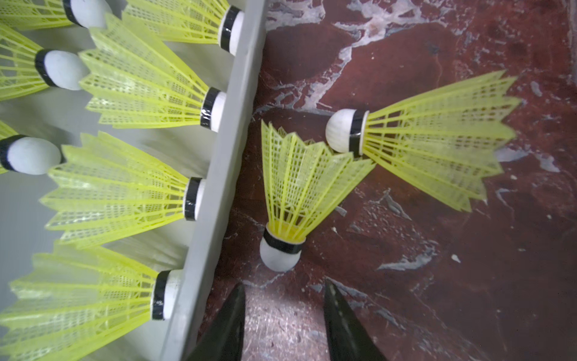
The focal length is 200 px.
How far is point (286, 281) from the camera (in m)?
0.14
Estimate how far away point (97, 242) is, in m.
0.11
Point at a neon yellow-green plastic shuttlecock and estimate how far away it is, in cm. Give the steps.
Location: (121, 194)
Endpoints: (107, 134), (133, 234)
Apparent size = √((133 − 107)² + (234 − 134)²) = 103 px
Actual size ≈ 5.5 cm
Distance from the camera = focal length × actual size / apparent size = 200 × 5.5 / 103 = 10.7 cm
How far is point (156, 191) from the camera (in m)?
0.12
